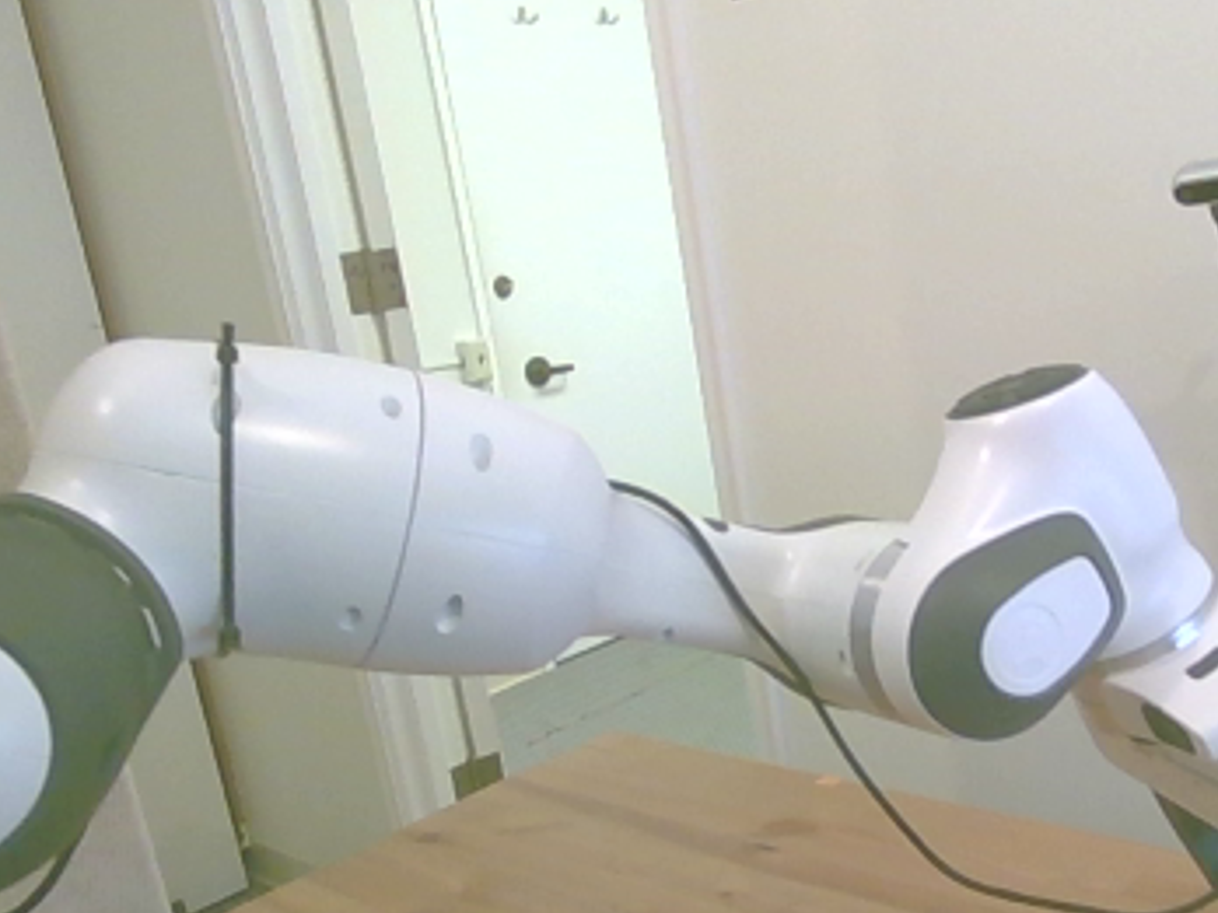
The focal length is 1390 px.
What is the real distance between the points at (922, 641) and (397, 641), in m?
0.213
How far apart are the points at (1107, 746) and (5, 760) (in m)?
0.567
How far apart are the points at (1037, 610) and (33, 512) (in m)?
0.367
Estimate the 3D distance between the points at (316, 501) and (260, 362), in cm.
5.1
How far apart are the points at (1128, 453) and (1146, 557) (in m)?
0.048
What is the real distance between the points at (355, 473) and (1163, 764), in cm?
44.1
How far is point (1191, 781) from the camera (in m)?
0.689
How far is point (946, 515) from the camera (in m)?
0.597
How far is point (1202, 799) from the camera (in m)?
0.690
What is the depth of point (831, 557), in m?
0.652
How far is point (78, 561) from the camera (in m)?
0.390
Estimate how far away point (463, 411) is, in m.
0.471
